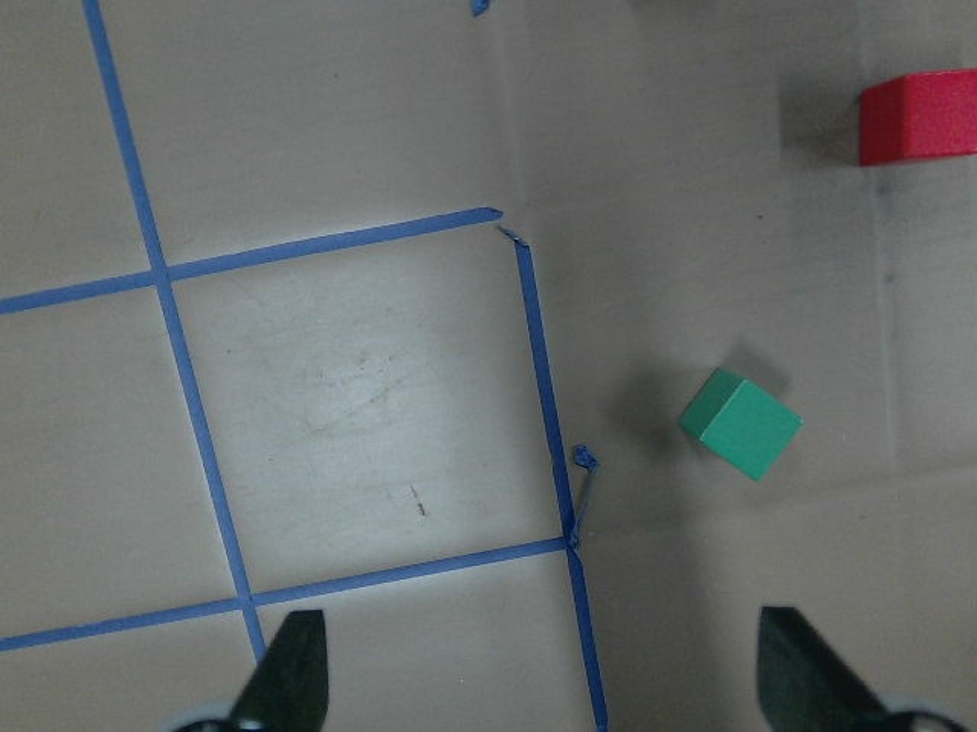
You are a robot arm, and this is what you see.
Prompt: Tell the distance of the fingers tips to the red block. [cm]
Response: 40.7 centimeters

